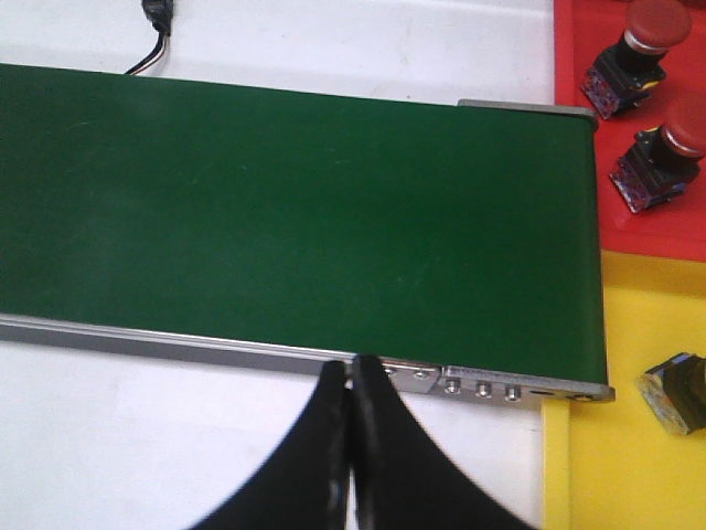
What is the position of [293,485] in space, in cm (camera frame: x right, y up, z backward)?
(-0.7, -3.0, -7.0)

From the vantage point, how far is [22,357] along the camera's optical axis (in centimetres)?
32.9

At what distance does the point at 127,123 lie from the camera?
1.008 feet

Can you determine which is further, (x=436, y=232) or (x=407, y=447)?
(x=436, y=232)

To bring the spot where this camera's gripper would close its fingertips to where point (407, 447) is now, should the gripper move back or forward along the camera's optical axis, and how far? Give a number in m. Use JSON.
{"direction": "back", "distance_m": 0.038}

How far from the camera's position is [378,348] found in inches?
10.19

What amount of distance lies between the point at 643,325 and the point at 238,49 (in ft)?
1.11

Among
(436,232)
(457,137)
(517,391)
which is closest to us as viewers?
(517,391)

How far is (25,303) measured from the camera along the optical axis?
0.880ft

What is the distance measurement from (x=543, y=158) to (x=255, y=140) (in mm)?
158

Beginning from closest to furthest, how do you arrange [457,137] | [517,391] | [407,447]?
[407,447]
[517,391]
[457,137]

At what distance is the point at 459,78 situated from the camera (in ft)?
1.33

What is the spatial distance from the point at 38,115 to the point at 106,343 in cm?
13.5

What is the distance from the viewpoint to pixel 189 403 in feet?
1.04

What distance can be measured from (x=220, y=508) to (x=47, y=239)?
259mm

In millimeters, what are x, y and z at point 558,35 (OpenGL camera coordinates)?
(146, 151, -382)

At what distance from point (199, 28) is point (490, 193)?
27.3 cm

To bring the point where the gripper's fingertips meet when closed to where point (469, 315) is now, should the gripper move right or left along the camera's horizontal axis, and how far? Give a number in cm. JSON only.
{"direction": "right", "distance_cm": 5.5}

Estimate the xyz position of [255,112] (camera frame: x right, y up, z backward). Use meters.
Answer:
(-0.053, 0.080, -0.310)

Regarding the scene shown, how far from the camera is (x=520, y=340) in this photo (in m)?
0.26

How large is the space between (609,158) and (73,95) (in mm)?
345

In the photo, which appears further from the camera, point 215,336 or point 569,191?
point 569,191

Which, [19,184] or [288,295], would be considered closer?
[288,295]

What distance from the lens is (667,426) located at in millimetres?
306

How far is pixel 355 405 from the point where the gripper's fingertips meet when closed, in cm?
2.5

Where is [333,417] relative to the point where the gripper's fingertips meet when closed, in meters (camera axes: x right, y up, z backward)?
(-0.005, 0.005, 0.029)

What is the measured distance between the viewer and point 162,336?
0.26 meters
